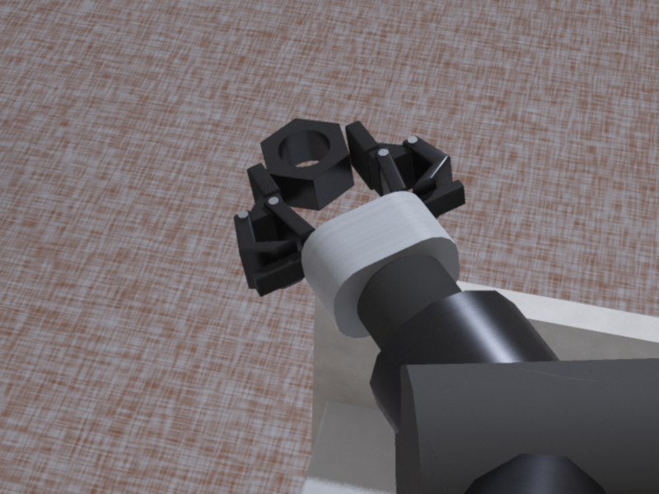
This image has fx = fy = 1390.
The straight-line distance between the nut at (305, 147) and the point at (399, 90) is 151 cm.
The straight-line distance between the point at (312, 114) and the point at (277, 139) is 147 cm.
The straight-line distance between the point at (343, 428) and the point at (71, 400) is 86 cm.
